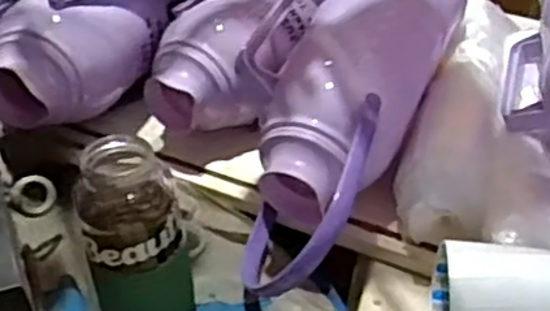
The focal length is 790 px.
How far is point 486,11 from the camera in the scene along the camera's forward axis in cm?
104.0

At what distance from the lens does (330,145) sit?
2.478ft

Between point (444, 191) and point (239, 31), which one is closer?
point (444, 191)

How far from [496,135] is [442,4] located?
0.173 m

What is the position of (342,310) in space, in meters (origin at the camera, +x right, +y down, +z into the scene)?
(0.067, 0.154, 0.781)

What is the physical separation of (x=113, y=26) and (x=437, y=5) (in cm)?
36.6

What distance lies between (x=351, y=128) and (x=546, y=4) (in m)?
0.367

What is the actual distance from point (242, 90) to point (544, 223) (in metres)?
0.370

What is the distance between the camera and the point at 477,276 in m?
0.652

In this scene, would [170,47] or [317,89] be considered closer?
[317,89]

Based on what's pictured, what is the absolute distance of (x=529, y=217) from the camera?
2.445 ft

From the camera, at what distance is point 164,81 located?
2.960ft

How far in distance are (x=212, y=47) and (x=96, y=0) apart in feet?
0.440

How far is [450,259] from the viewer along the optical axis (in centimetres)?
68.3

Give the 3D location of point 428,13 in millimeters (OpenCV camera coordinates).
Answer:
(172, -159, 880)

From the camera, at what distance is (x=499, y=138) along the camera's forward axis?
2.802 feet

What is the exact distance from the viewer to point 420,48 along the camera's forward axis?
2.858 feet

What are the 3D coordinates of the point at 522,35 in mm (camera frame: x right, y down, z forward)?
(317, -155, 995)

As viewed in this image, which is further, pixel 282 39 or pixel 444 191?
pixel 282 39

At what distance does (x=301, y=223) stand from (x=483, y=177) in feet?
0.629

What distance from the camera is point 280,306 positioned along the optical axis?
794 mm
